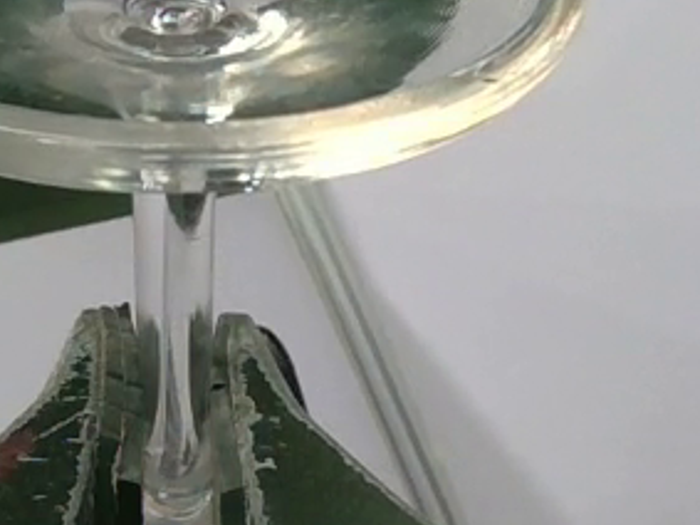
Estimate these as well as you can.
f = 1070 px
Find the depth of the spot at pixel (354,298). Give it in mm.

1091 mm

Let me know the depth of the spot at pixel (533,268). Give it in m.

0.919 m

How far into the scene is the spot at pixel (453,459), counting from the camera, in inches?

41.4 in

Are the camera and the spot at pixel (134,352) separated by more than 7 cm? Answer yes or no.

yes

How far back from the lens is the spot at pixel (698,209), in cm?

78.9 cm

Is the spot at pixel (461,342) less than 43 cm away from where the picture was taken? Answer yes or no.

no

